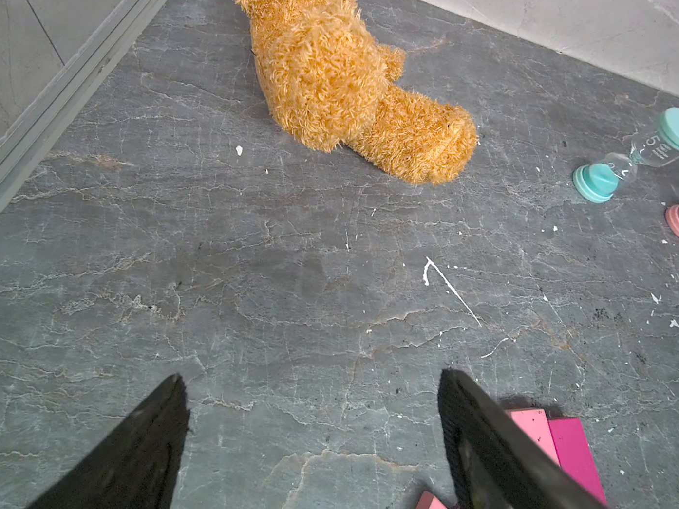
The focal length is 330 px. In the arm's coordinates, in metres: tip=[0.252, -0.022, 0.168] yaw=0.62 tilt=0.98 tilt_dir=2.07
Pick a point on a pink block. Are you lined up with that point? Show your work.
Pink block: pixel (575, 460)
Going straight down, the gripper lands at: (278, 400)
Offset right in the picture ≈ 0.213 m
Offset up in the picture ≈ -0.037 m
Picture right, in the arm's axes = (cos(yaw), sin(yaw)) = (cos(0.62), sin(0.62)) = (0.814, 0.581)
Picture up, in the arm's axes = (-sin(yaw), cos(yaw)) = (-0.581, 0.814)
Move = offset right * picture right + offset up * picture up = 0.213 * (0.814, 0.581) + (-0.037) * (-0.581, 0.814) = (0.195, 0.094) m
New position = tip + move = (0.252, -0.022) + (0.195, 0.094) = (0.447, 0.072) m
Distance to move = sqrt(0.195^2 + 0.094^2) = 0.216 m
Lined up (within 0.02 m)? 0.216 >= 0.02, so no
